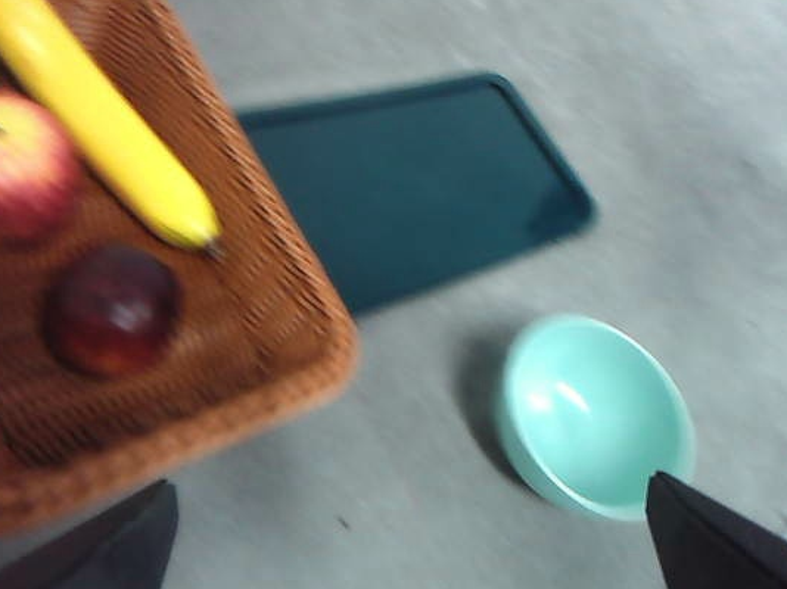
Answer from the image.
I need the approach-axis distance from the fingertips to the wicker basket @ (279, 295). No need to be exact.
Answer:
It's 24 cm.
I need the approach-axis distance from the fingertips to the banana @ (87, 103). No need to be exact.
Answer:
It's 27 cm.
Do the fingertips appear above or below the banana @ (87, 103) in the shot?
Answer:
The fingertips appear below the banana @ (87, 103) in the shot.
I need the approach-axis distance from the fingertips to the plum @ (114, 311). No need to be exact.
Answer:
It's 18 cm.
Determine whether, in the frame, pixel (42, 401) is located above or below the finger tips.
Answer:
In the frame, pixel (42, 401) is above the finger tips.
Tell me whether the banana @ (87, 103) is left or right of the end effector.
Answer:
The answer is left.
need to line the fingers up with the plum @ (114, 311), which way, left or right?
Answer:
That's left.
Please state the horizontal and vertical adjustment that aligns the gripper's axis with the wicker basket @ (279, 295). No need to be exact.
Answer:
Shift 7 cm to the left and 4 cm down.
